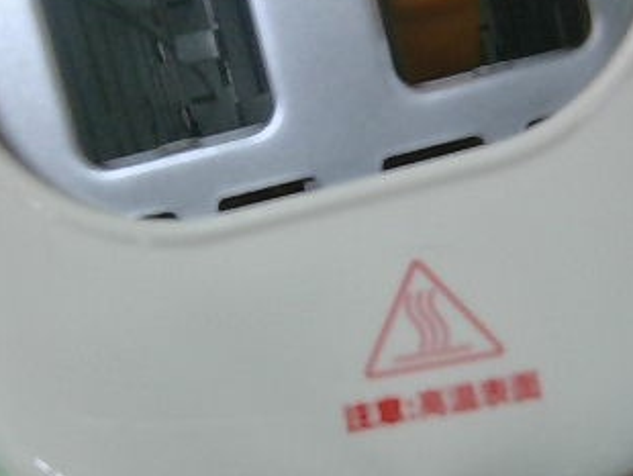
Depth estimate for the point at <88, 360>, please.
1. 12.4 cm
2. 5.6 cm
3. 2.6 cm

1.

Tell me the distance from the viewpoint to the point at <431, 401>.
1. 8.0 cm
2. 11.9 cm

2.

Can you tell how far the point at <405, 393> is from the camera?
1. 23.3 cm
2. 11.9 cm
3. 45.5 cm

2.

